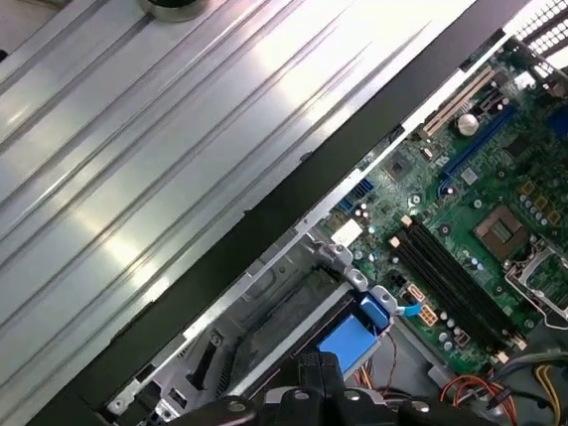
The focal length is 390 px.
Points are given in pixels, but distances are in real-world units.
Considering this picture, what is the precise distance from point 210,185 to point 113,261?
112 mm

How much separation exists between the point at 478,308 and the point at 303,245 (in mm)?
167

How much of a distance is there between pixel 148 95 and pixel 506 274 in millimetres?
367

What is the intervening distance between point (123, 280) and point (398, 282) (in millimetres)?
247

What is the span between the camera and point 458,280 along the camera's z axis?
1.129 ft

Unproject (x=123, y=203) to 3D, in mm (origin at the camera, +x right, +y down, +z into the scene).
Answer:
(-147, -9, 363)

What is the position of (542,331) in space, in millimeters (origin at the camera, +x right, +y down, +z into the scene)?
(246, 112, 361)

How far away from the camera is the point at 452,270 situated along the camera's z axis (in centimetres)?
34.4

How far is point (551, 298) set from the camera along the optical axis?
1.149 feet

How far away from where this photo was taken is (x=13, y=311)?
358 mm

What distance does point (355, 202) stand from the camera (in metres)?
0.35

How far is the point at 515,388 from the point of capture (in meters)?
0.36

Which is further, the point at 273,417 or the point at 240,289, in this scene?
the point at 240,289

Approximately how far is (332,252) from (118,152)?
24.7cm

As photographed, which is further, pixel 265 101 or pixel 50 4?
pixel 50 4

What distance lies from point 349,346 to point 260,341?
0.319ft

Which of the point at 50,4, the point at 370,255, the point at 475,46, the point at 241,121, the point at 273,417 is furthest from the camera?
the point at 50,4

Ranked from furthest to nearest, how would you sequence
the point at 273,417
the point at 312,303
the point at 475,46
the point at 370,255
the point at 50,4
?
the point at 50,4 → the point at 370,255 → the point at 312,303 → the point at 475,46 → the point at 273,417

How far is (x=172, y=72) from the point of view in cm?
36.6

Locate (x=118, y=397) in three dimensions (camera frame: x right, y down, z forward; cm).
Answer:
(-8.1, 9.0, 19.2)

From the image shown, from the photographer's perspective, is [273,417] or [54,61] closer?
[273,417]

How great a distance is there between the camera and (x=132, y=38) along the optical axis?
364 millimetres

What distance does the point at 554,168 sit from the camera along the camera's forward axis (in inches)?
14.02
